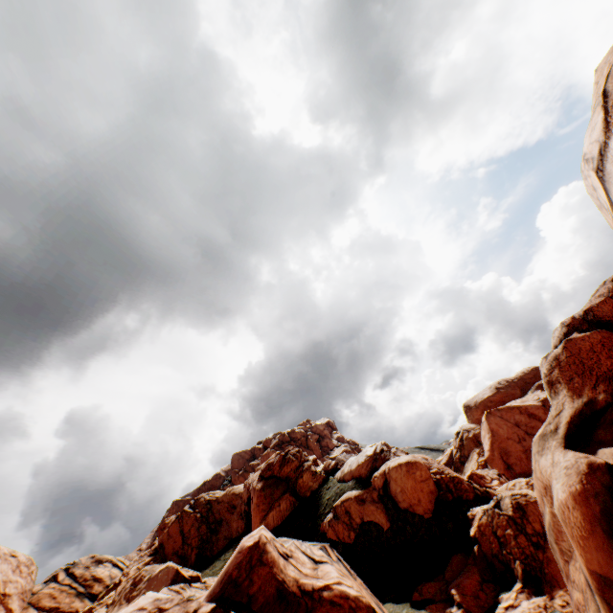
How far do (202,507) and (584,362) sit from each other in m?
66.4

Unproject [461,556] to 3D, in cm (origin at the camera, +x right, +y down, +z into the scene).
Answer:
(1236, 2002, 2450)

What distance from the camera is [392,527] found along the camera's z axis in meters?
29.6

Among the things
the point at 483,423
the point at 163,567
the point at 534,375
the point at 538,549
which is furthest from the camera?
the point at 534,375

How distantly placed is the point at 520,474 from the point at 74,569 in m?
89.4

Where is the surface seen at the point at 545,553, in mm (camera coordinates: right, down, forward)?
(15813, 16320, 20281)

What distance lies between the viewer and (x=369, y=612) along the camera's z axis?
12.7 metres

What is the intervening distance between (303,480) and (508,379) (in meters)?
53.8

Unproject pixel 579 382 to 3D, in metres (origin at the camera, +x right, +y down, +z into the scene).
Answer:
(10.58, 2.95, 11.86)

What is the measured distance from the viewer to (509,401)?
66.2 m

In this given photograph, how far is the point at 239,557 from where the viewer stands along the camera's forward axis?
1281 centimetres

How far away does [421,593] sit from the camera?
2331cm

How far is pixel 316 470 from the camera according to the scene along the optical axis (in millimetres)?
45562

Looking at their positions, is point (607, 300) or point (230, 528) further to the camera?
point (230, 528)

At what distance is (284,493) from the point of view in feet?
150

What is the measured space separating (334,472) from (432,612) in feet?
79.5

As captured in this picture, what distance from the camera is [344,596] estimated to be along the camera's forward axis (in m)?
12.7

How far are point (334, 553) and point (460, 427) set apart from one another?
64.4m

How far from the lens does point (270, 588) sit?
12.2 metres

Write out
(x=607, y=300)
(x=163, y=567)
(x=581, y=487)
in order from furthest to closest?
(x=163, y=567) → (x=607, y=300) → (x=581, y=487)

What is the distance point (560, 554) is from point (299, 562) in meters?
10.6

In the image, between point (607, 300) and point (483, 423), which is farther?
point (483, 423)

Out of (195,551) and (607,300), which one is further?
(195,551)
